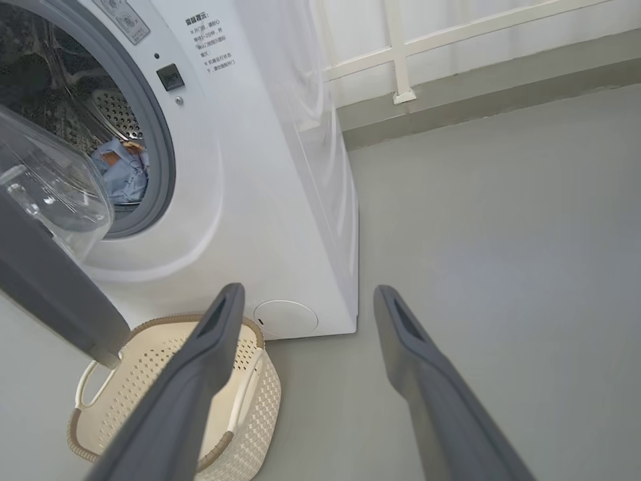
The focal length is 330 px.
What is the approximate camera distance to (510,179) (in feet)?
2.27

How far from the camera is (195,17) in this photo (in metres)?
0.26

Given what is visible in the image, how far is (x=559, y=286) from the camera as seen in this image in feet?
1.58

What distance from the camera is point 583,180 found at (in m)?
0.62

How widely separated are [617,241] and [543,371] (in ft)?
0.85

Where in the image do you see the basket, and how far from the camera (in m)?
(266, 394), 0.411 m

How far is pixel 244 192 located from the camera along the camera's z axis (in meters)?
0.36

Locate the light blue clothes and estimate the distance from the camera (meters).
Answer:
(125,173), 0.436 meters

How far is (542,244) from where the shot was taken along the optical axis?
547 mm

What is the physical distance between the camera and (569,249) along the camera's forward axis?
52.2 cm

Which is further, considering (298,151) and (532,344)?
(532,344)

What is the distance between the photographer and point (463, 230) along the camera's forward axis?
2.056 ft

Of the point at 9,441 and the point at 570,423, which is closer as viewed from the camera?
the point at 570,423

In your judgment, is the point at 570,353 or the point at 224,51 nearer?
the point at 224,51

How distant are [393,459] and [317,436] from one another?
3.92 inches

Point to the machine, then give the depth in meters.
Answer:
[272,201], 0.364 meters

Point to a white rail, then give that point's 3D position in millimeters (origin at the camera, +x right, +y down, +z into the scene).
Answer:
(400, 53), at (218, -516, 901)

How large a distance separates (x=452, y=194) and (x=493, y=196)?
7.9cm

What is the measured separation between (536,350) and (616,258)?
20.1 cm

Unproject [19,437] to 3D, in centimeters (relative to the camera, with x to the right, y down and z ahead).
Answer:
(-58.1, 38.2, 56.7)

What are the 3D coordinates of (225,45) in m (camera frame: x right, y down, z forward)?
(-0.080, -0.165, 0.266)
